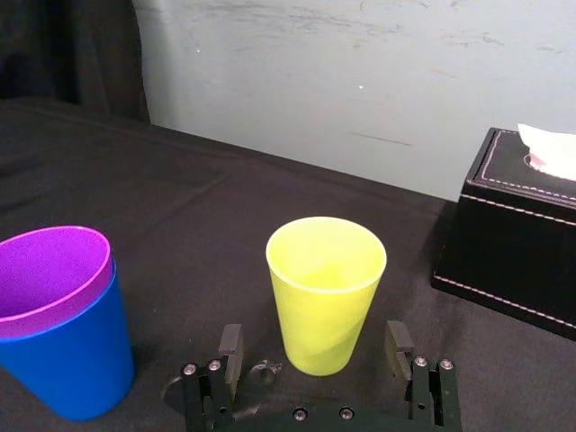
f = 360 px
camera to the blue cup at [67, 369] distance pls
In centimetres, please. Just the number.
16.1
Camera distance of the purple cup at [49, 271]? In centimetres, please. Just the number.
19.1
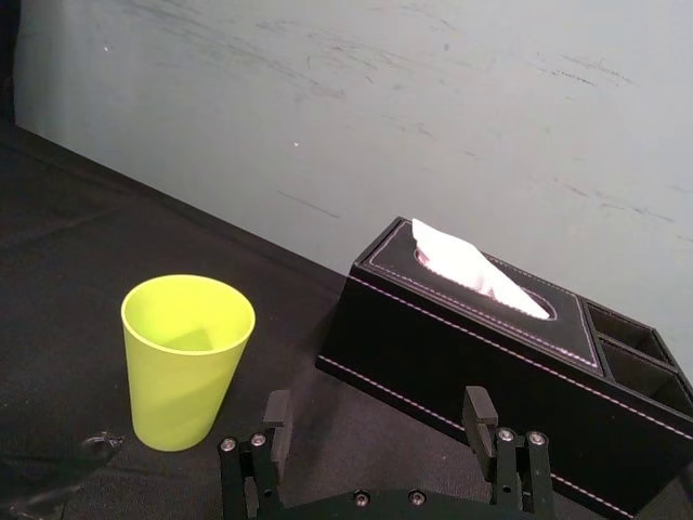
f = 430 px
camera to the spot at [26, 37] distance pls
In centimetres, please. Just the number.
79.8
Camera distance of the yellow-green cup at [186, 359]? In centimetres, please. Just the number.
18.9
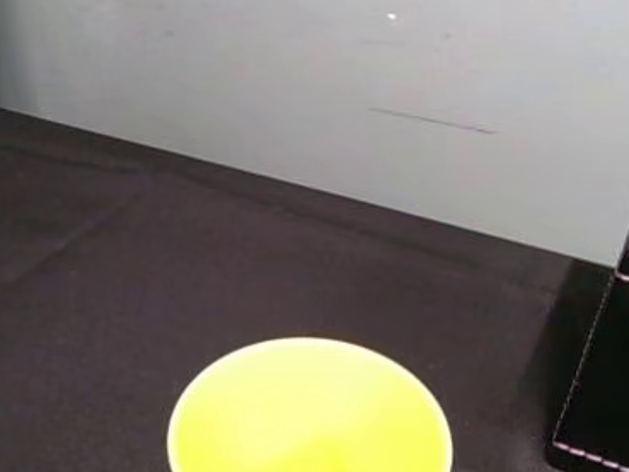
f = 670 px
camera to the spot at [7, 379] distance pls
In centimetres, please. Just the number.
26.9
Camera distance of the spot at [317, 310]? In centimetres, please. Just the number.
31.9
